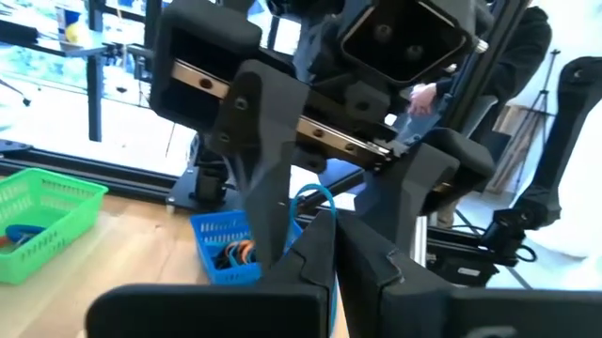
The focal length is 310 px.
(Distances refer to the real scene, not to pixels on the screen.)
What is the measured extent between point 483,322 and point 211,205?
51.8 centimetres

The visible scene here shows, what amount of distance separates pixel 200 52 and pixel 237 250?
339 millimetres

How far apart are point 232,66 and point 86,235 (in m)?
0.41

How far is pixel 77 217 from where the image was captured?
0.39m

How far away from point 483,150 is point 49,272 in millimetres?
464

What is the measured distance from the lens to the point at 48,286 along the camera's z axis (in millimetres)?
341

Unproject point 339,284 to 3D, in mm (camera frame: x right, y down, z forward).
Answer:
(11, 34, 93)

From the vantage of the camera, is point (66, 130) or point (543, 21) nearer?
point (543, 21)

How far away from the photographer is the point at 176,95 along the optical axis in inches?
5.90

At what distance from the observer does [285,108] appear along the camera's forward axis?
0.13 metres

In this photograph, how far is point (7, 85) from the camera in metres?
2.56

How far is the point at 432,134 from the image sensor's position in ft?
0.58

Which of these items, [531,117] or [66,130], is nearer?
[66,130]

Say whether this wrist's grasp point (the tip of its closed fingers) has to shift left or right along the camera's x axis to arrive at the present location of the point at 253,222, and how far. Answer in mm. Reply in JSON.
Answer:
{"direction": "left", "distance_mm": 31}

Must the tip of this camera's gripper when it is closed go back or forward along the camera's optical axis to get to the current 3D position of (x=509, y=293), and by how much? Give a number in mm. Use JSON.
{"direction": "back", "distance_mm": 74}

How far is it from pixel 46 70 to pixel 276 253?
3610 mm

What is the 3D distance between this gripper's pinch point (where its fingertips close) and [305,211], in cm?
45.3

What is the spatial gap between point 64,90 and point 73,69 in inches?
9.98

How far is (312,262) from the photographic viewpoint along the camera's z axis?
0.222 feet

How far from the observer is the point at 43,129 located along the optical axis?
222.0 centimetres

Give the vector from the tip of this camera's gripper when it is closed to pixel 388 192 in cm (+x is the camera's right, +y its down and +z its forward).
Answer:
(3.3, -0.8, 4.8)

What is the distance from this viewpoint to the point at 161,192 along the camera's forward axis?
0.53 m

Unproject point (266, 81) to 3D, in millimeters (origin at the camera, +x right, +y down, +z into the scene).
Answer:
(-15, -38, 125)

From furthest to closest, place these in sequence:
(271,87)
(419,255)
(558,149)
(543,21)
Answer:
(543,21), (558,149), (419,255), (271,87)

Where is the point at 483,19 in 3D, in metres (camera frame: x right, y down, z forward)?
(0.083, -0.071, 0.139)

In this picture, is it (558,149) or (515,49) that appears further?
(515,49)

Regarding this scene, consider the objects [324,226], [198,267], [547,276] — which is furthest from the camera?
[547,276]
